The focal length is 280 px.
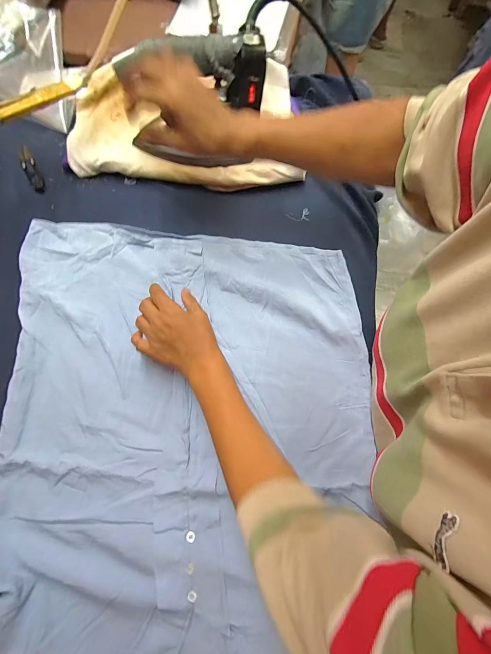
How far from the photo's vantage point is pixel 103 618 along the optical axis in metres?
0.314

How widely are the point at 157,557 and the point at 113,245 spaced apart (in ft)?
1.410

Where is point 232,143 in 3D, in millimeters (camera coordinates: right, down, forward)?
(-15, -209, 316)

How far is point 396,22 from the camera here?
1684mm

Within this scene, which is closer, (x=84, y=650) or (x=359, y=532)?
(x=359, y=532)

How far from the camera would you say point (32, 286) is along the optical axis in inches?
15.84

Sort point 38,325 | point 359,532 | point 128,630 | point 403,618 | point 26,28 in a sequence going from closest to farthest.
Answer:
point 403,618 < point 359,532 < point 128,630 < point 38,325 < point 26,28

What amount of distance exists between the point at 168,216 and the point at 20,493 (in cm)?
44.3

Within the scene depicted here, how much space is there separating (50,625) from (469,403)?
0.476m

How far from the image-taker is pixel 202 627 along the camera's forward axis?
31.7 cm

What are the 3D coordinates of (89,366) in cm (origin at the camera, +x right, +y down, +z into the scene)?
(-22.0, 5.5, 39.1)

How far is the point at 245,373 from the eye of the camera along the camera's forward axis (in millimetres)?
395

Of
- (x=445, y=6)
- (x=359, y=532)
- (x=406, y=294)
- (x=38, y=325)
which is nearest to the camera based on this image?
(x=359, y=532)

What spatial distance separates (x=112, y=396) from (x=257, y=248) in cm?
30.7

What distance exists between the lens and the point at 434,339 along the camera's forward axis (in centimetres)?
22.6

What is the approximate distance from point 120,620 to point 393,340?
0.435 m

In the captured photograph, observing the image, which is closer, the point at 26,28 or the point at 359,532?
the point at 359,532

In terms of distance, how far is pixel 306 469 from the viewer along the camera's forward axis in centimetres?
36.0

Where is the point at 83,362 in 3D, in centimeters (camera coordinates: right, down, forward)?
(-22.9, 5.0, 39.1)

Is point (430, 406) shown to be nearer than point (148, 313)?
Yes

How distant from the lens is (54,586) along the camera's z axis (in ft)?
1.043

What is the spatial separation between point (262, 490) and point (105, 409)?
9.85 inches

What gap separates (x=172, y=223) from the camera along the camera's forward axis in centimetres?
47.8
